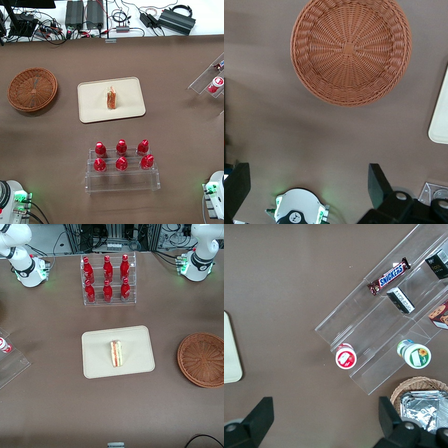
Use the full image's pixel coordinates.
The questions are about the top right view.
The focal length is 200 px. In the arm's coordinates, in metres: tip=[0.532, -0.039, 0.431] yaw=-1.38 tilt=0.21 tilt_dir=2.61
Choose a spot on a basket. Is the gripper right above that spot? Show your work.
Basket: pixel (350, 43)
Where the gripper would land: (341, 72)
Offset right in the image: about 0.023 m
Offset up in the image: about 0.078 m
Image right, in the arm's axes = (cos(yaw), sin(yaw)) = (cos(-1.38), sin(-1.38)) = (0.190, -0.982)
Image up, in the arm's axes = (-sin(yaw), cos(yaw)) = (0.982, 0.190)
Move = offset right * image right + offset up * image up = 0.023 * (0.190, -0.982) + 0.078 * (0.982, 0.190) = (0.081, -0.008) m
Goal = tip + move = (0.532, -0.039) + (0.081, -0.008) = (0.613, -0.047) m
Length of the move = sqrt(0.081^2 + (-0.008)^2) = 0.081 m
Lined up (within 0.02 m)? 0.081 >= 0.02, so no
